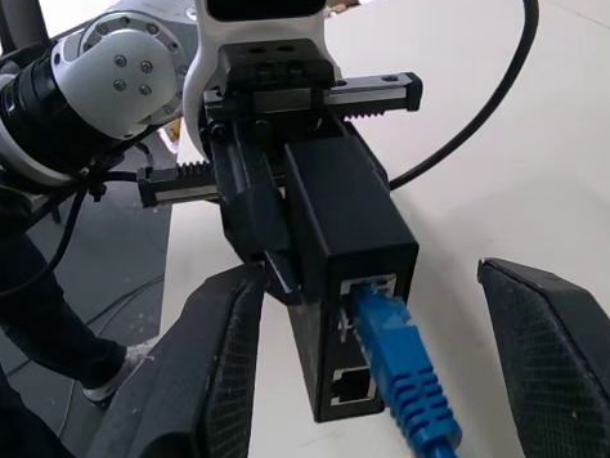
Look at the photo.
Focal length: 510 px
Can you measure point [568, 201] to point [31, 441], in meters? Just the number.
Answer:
1.004
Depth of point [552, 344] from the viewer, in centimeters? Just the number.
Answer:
7.1
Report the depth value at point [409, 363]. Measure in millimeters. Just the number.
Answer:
92
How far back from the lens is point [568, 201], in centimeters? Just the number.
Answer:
28.8
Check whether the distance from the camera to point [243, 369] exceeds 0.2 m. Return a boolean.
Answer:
False
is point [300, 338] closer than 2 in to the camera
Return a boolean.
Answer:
False
